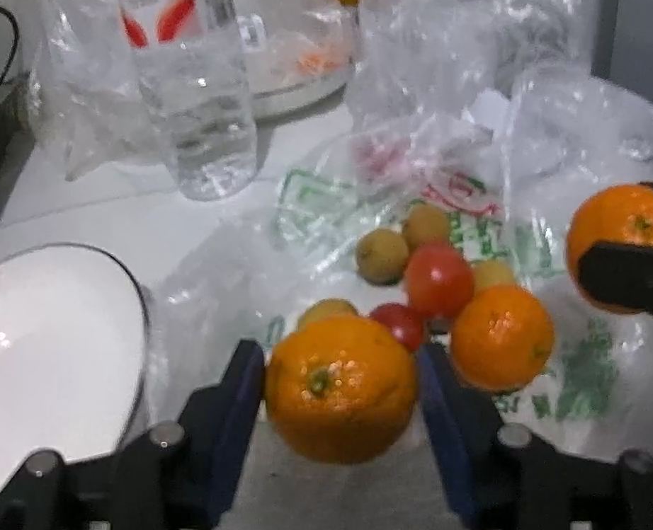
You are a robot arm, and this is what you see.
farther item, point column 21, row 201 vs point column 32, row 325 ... point column 21, row 201
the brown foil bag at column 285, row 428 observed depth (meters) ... Not in view
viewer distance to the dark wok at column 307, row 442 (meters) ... Not in view
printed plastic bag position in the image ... column 588, row 376
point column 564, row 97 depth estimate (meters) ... 0.203
